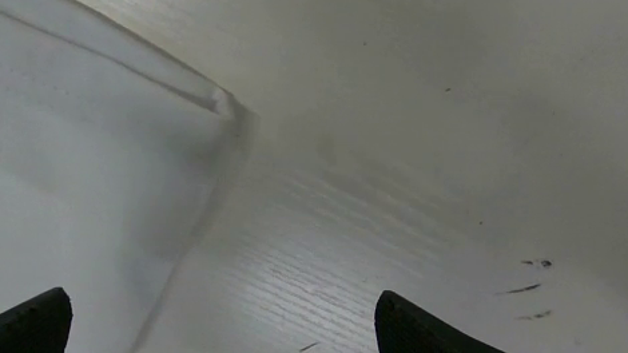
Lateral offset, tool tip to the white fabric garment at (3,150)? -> 70 mm to the left.
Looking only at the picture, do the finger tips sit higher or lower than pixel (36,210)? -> The finger tips are lower in the picture.
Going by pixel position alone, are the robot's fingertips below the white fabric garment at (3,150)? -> Yes.
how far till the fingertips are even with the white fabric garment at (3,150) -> Still 45 mm.
